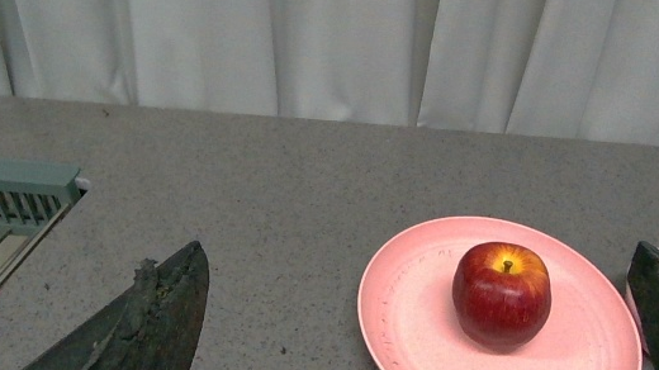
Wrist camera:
### Check this for me: is the apple wider than 4 centimetres? (yes/no)
yes

### Which way must the apple move to be centred horizontally in the photo, right or left?
left

